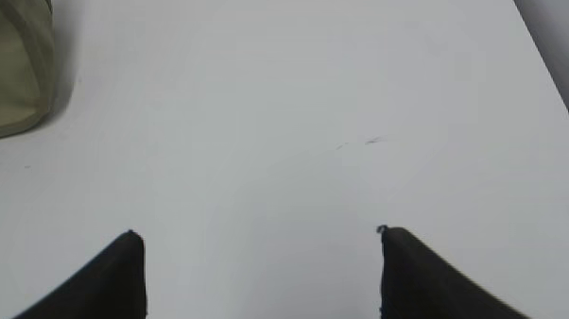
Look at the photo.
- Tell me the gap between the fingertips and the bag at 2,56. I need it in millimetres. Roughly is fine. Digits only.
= 356
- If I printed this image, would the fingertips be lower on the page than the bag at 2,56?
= yes
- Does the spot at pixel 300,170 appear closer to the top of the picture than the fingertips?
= yes
